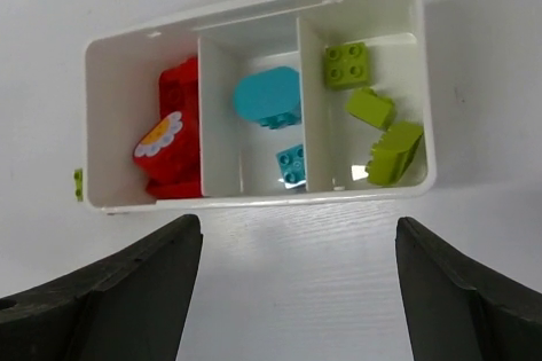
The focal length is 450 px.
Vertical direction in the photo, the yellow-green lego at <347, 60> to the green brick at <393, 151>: down.
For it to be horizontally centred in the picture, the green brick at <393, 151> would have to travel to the left.
